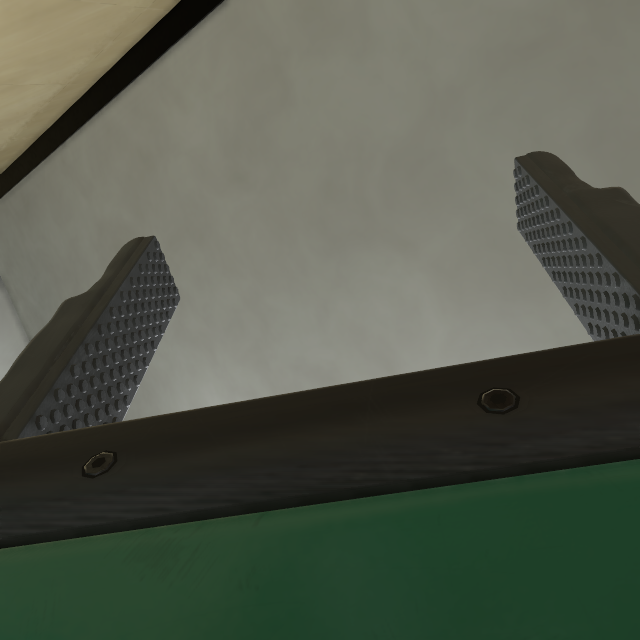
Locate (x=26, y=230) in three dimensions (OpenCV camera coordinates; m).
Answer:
(-1.749, -0.533, 3.485)

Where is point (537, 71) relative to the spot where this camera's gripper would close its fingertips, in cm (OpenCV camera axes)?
(56.7, -62.6, 135.3)

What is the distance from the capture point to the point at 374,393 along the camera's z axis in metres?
0.074

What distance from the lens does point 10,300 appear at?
392.2 cm

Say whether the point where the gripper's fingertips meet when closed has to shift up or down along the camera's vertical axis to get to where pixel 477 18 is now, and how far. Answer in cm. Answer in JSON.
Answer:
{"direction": "up", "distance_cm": 78.9}

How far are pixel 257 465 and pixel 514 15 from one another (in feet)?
5.732

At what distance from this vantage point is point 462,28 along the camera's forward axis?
1.615 m

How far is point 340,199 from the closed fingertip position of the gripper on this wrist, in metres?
1.906

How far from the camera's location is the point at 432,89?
1722 mm

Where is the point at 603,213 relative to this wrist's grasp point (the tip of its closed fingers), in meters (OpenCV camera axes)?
(0.056, 0.005, -0.059)

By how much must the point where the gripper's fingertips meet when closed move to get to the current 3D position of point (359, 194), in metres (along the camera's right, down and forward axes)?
(0.130, -0.400, 1.810)

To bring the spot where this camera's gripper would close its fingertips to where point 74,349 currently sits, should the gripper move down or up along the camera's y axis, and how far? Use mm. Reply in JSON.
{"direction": "down", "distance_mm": 34}

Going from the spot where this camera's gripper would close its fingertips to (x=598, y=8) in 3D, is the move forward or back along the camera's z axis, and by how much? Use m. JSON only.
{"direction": "forward", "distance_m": 1.228}

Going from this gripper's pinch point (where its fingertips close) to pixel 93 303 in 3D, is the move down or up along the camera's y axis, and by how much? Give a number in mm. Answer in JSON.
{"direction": "down", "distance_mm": 23}

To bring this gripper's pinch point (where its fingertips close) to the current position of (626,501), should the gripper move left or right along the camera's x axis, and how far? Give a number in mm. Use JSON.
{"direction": "right", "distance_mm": 23}

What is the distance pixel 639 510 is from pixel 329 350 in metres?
2.266

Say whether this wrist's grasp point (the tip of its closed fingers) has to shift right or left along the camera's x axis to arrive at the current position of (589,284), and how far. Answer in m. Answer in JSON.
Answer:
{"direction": "right", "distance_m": 0.051}

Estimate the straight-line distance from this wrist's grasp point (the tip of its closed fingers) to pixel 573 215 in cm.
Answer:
7.5

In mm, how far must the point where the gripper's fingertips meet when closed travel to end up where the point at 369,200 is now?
1840

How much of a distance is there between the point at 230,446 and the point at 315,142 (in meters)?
2.060
